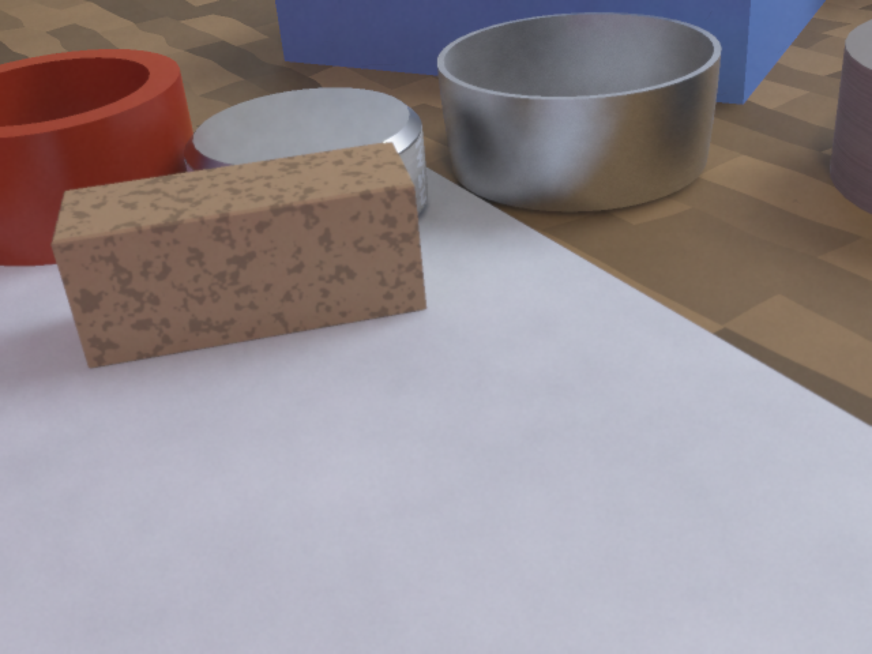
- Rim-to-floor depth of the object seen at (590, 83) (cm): 4.0
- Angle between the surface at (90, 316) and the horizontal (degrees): 90
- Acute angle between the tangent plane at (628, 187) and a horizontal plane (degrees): 85
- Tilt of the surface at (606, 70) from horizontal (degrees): 86
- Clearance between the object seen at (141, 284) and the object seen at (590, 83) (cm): 4.8
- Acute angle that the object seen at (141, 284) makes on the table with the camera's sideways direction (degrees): 12
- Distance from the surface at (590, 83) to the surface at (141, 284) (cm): 23.1
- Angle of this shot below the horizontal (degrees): 31
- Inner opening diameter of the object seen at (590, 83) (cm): 10.0
